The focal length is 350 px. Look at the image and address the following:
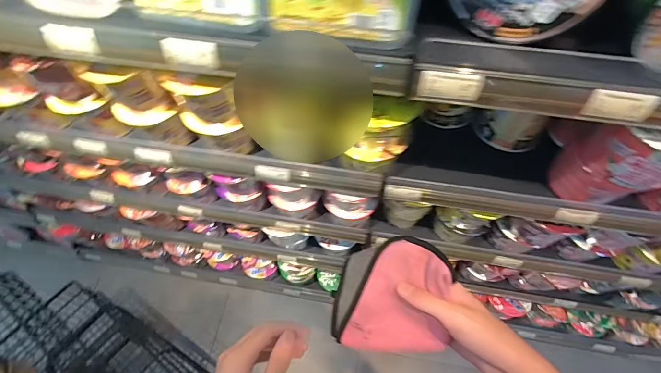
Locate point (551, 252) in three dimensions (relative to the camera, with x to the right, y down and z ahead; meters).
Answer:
(0.552, 0.164, 0.868)

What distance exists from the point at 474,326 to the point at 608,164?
35.2 centimetres

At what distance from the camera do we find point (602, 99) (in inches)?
15.50

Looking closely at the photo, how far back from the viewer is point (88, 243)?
1427 millimetres

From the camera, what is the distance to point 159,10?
42.6 centimetres

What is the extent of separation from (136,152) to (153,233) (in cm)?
59.1

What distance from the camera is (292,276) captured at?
1287 mm

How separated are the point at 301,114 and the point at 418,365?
1209mm

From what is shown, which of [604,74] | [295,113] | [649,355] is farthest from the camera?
[649,355]

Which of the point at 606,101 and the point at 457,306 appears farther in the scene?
the point at 606,101

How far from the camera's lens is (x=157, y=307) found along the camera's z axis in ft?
4.88

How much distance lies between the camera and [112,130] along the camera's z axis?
2.256 ft

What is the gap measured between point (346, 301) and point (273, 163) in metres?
0.35

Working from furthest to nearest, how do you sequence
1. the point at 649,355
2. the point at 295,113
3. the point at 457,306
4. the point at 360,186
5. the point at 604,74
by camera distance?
the point at 649,355, the point at 360,186, the point at 295,113, the point at 604,74, the point at 457,306

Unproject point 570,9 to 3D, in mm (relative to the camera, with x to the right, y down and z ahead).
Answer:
(253, -185, 366)

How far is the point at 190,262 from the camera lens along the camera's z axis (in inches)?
53.15

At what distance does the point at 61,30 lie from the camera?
461 millimetres

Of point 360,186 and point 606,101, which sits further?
point 360,186

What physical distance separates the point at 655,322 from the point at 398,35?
1.30 metres

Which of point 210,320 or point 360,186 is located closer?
point 360,186

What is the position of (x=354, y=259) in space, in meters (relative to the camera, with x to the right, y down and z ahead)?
(0.028, 0.086, 0.412)

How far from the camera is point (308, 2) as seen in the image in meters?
0.40

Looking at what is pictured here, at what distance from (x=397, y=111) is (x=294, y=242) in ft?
2.15
